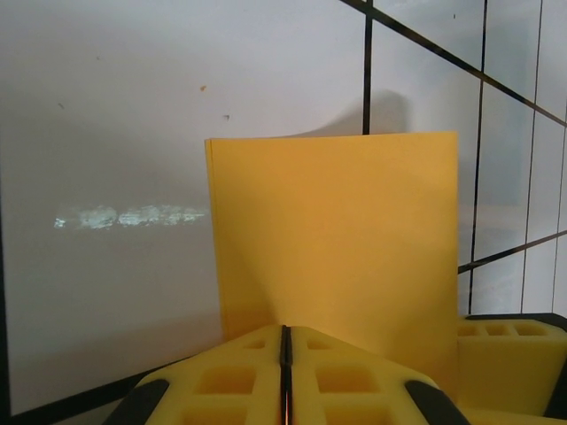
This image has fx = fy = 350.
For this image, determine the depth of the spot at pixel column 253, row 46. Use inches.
3.4

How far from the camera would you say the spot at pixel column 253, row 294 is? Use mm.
91

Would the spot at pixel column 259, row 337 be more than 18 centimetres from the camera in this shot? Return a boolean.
false

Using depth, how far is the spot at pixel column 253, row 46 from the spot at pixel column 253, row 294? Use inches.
2.5

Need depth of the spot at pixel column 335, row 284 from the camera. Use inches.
4.1

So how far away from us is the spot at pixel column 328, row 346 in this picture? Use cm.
7.7

